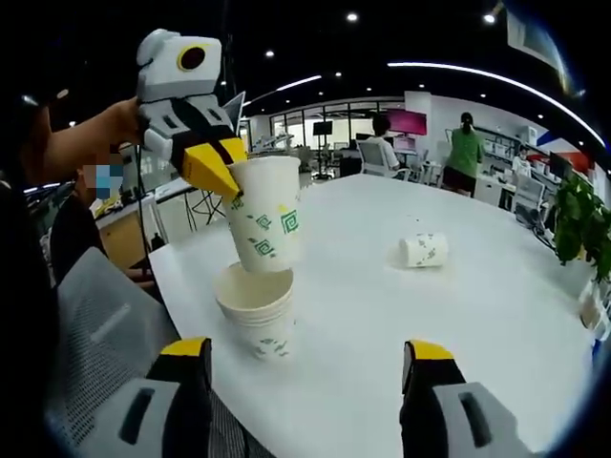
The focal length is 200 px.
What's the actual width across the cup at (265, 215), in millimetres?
53 millimetres

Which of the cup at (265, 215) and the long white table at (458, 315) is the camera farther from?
the long white table

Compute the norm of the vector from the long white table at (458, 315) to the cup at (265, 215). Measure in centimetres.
29.4 centimetres

